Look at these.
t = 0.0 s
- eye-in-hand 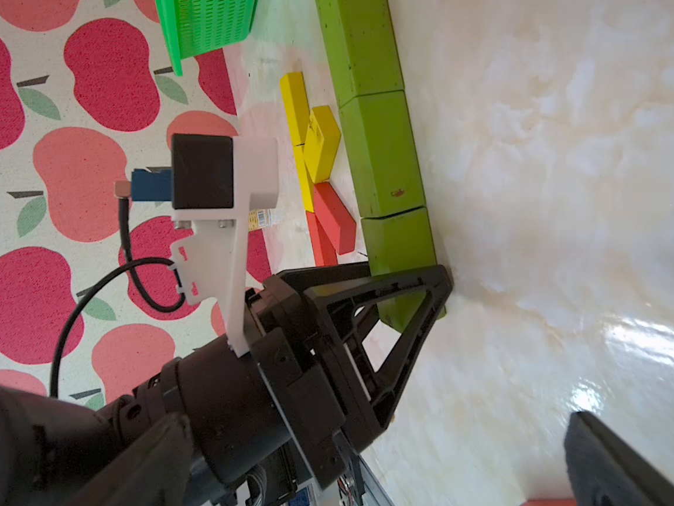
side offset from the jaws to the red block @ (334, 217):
left 3.3 centimetres
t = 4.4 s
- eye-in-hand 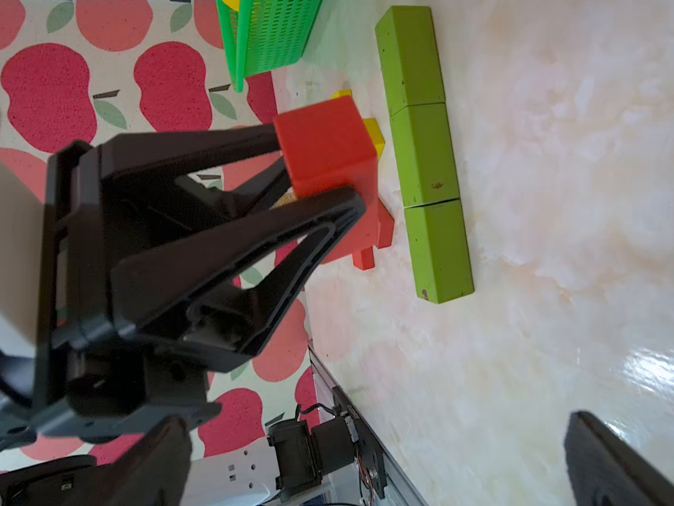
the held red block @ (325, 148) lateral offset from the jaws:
left 1.7 centimetres
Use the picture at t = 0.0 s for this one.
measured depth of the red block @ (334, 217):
32.3 centimetres
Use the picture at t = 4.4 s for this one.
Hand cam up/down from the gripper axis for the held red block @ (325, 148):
up
